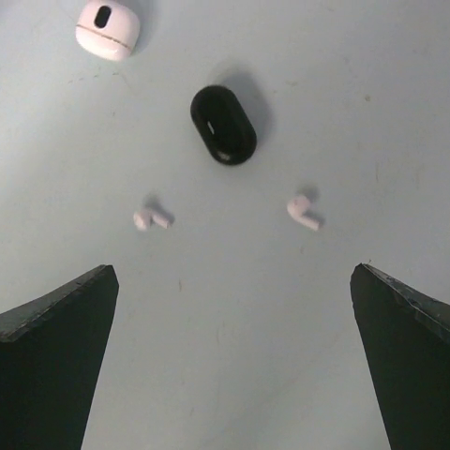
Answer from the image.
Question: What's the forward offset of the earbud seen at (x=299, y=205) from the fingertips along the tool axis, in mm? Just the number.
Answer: 131

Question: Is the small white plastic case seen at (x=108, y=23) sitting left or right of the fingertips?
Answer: left

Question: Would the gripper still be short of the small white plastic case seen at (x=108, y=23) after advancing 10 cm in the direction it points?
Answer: yes

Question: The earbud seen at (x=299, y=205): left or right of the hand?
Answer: right

